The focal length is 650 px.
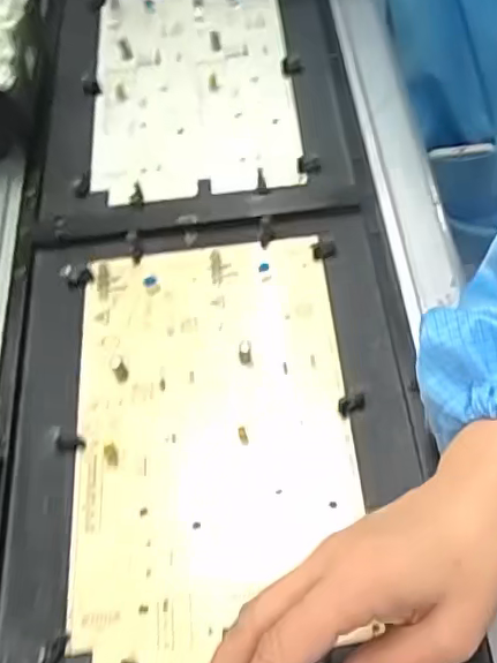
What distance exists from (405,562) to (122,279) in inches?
12.58

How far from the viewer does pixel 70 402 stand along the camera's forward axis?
1.437 ft

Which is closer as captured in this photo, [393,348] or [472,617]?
[472,617]

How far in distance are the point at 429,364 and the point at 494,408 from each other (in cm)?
4.1

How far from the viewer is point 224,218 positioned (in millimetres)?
515

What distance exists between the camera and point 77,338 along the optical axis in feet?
1.548

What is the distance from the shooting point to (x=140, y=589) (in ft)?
1.224

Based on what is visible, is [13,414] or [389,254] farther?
[389,254]

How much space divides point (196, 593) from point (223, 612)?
0.062 ft

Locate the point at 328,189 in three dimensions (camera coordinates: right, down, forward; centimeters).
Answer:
(6.5, -11.1, 51.9)

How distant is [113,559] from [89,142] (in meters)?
0.353

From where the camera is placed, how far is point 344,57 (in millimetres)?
611

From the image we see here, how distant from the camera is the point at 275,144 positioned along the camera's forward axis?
1.813ft

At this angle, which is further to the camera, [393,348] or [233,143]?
[233,143]

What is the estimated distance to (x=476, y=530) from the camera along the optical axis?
0.822ft

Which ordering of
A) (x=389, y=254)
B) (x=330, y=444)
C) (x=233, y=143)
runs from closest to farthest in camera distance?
(x=330, y=444) < (x=389, y=254) < (x=233, y=143)

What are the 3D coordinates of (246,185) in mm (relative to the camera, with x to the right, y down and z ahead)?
(1, -117, 542)

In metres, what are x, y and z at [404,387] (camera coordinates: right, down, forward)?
(0.103, 0.038, 0.418)

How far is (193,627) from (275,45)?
1.699 ft

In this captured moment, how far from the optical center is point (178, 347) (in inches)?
18.17

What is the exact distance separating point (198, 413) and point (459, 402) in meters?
0.183

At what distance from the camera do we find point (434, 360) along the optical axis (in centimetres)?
31.6

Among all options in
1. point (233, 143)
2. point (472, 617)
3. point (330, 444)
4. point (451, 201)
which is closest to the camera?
point (472, 617)
